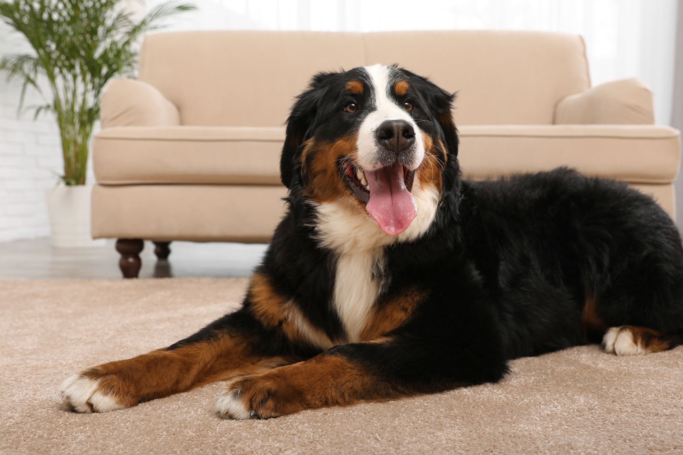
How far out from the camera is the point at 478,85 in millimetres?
4598

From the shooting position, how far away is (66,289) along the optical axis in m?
3.17

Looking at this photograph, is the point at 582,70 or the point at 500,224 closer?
the point at 500,224

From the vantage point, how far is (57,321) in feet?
7.95

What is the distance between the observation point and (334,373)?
4.64 feet

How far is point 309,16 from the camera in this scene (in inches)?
270

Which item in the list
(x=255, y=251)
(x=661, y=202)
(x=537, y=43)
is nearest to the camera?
(x=661, y=202)

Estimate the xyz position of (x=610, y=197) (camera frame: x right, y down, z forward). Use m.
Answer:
(0.86, -0.10, 2.12)

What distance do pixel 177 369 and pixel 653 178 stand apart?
9.33ft

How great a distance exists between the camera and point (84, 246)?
5446mm

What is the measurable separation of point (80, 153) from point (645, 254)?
461cm

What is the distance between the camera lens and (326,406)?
4.58ft

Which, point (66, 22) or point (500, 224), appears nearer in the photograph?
point (500, 224)

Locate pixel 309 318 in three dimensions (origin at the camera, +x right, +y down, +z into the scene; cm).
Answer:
(-8, 24, 171)

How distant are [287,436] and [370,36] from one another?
395 cm

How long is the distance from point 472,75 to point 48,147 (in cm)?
421

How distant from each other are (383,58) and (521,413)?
3.60 meters

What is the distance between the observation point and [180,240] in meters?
3.55

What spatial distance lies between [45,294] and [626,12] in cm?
593

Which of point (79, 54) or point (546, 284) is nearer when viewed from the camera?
point (546, 284)

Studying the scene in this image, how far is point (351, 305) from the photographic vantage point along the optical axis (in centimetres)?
170

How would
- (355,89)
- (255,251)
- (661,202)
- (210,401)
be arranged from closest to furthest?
(210,401)
(355,89)
(661,202)
(255,251)

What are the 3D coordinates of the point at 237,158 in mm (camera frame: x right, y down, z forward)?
(-535, -357, 3383)
